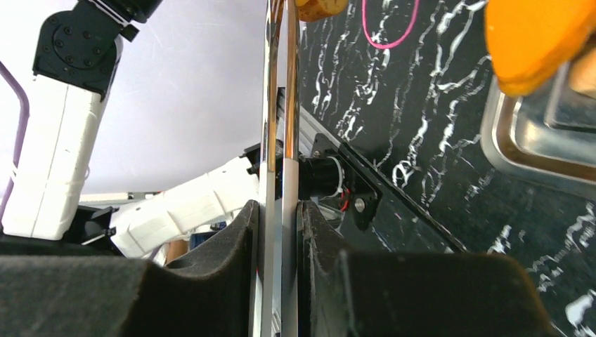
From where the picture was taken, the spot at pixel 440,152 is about 12 inches away.
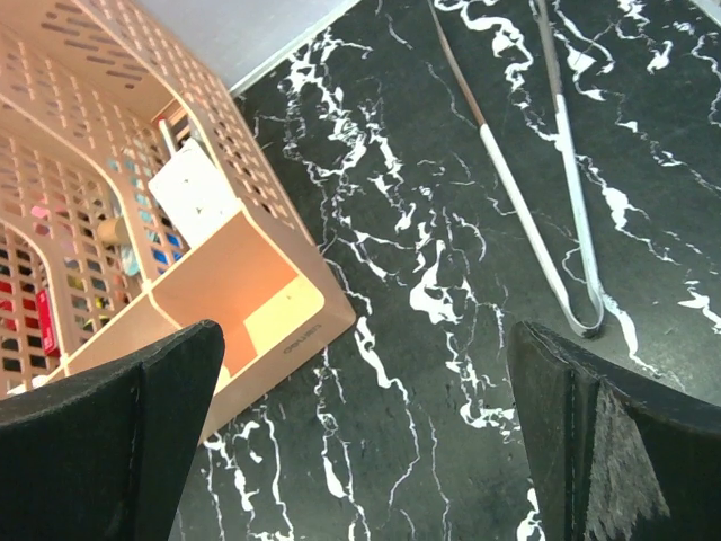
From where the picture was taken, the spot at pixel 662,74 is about 11 inches away.
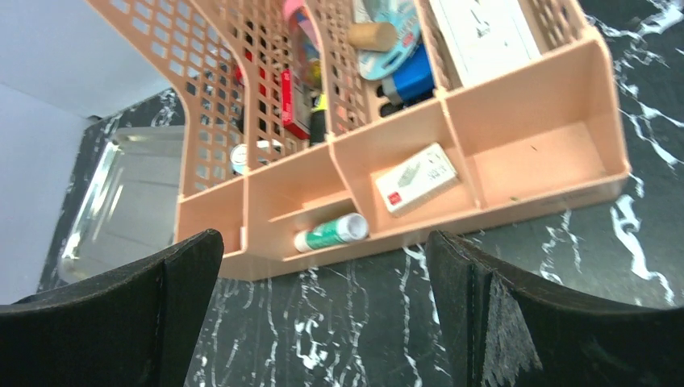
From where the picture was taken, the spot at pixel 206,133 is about 15 inches away.
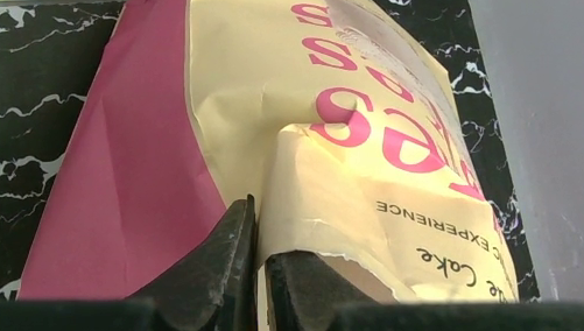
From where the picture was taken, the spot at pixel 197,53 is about 6 inches away.
